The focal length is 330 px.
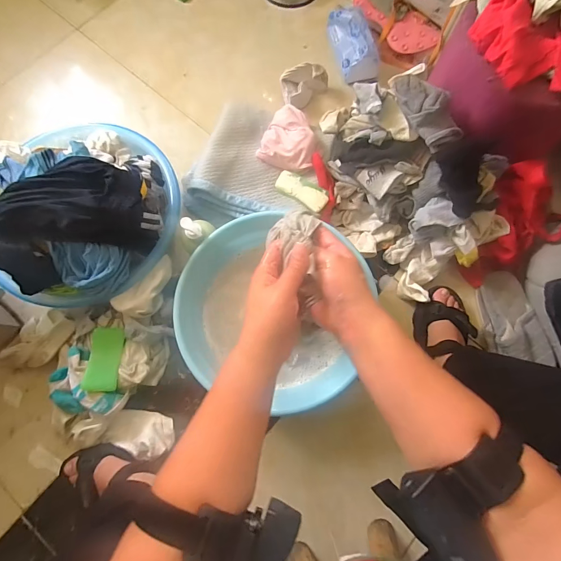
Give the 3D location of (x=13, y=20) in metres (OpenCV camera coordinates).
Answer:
(-0.744, -0.726, 0.919)

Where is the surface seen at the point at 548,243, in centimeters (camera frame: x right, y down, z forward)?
(53.5, -7.4, 64.5)

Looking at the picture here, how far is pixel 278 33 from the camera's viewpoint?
2.875ft

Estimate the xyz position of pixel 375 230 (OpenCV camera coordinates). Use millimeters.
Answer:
(204, -108, 700)

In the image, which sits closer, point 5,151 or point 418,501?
point 418,501

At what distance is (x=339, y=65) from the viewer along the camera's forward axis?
84.7 centimetres

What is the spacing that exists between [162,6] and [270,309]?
103.6cm

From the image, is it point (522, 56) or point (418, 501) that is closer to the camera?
point (418, 501)

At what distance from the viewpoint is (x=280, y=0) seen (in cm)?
93.7

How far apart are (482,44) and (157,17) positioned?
0.837 metres

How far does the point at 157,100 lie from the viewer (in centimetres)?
84.1

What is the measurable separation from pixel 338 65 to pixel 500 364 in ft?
2.609

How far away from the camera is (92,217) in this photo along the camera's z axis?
0.507 m

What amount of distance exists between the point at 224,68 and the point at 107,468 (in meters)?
0.917

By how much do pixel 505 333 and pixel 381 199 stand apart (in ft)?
1.162

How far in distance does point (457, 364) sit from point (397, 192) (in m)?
0.347

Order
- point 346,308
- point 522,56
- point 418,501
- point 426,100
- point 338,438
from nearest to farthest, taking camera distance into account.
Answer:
point 418,501
point 346,308
point 522,56
point 426,100
point 338,438

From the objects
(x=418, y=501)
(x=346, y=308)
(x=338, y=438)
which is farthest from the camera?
(x=338, y=438)

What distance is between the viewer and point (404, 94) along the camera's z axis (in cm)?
57.5

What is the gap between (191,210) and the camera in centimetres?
76.5

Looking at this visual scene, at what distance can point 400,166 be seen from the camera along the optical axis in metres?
0.618

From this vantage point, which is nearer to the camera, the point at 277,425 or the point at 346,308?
the point at 346,308

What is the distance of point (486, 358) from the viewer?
546 mm
